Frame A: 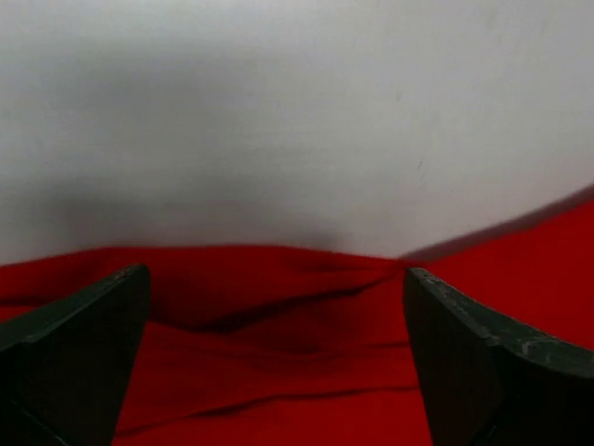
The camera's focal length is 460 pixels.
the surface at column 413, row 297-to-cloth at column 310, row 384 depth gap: 7.6 cm
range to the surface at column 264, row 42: 15.8 cm
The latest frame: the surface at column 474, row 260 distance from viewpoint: 21.3 cm
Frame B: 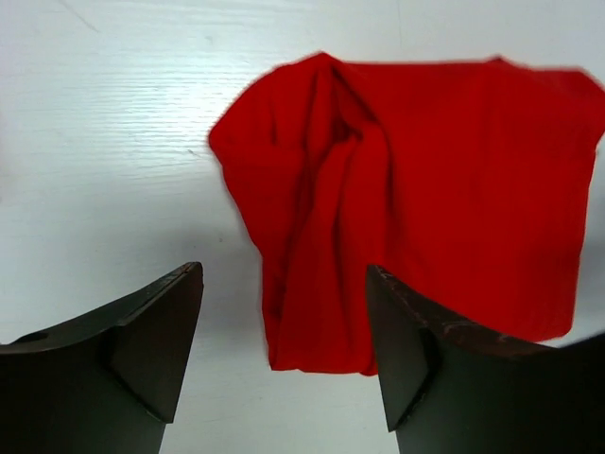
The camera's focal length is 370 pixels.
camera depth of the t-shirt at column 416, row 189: 22.7 cm
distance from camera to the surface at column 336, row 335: 23.9 cm
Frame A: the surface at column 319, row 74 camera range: 16.8 cm
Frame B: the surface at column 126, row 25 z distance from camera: 21.7 cm
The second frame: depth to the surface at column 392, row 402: 10.6 cm
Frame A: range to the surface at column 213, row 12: 15.0 cm
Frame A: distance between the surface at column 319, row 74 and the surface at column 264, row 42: 2.3 cm
